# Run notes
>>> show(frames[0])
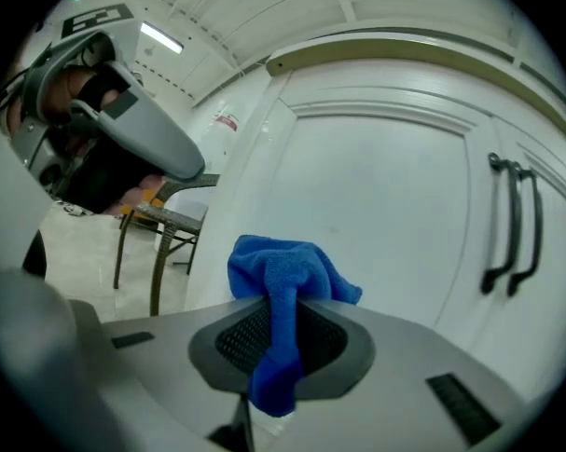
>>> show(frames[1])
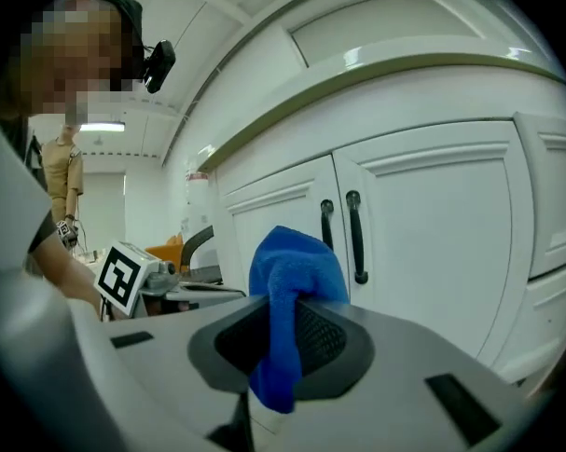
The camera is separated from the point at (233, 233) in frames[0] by 0.167 metres.
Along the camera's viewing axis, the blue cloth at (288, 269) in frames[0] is 0.098 metres out.
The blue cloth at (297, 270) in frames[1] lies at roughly 0.100 metres from the camera.
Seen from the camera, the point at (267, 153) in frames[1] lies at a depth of 0.243 metres.
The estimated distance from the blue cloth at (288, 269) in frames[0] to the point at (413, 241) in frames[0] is 0.098 metres.
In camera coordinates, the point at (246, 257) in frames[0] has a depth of 0.114 metres.
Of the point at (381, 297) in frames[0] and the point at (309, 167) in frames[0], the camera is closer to the point at (381, 297) in frames[0].
